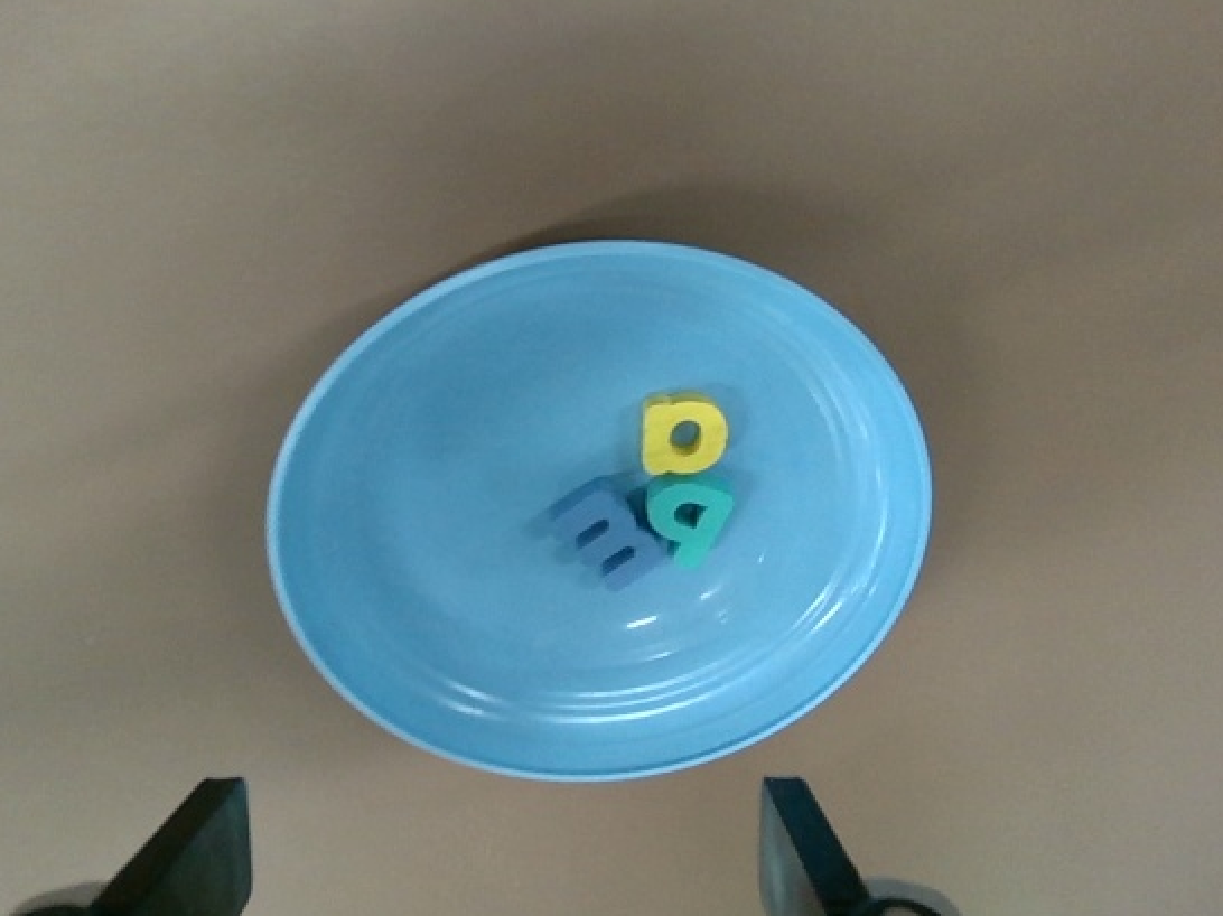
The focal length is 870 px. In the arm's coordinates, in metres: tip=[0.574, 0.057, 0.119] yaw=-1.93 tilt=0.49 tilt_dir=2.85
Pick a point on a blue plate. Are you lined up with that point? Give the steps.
Blue plate: at (493, 393)
Where the gripper would land: (511, 466)
Error right in the picture ≈ -0.004 m
Error up in the picture ≈ 0.025 m
Picture right, in the arm's axes = (cos(yaw), sin(yaw)) = (cos(-1.93), sin(-1.93)) = (-0.352, -0.936)
Picture up, in the arm's axes = (-sin(yaw), cos(yaw)) = (0.936, -0.352)
Move = error right × picture right + error up × picture up = -0.004 × (-0.352, -0.936) + 0.025 × (0.936, -0.352) = (0.025, -0.005) m
Goal = tip + move = (0.574, 0.057) + (0.025, -0.005) = (0.599, 0.052) m
Length of the move = √(0.025² + (-0.005)²) = 0.025 m
Lined up (within 0.02 m)? 0.025 ≥ 0.02, so no
